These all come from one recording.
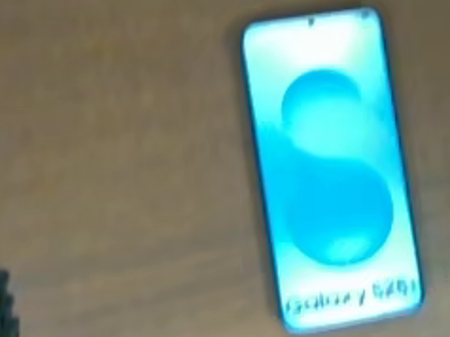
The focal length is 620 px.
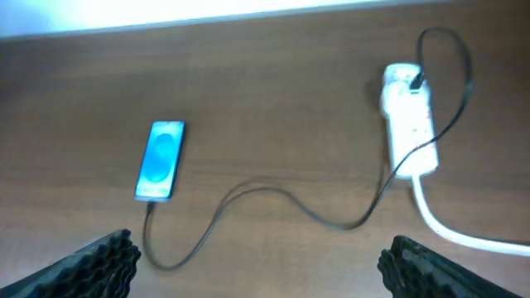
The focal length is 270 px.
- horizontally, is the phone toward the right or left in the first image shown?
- right
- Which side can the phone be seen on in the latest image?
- left
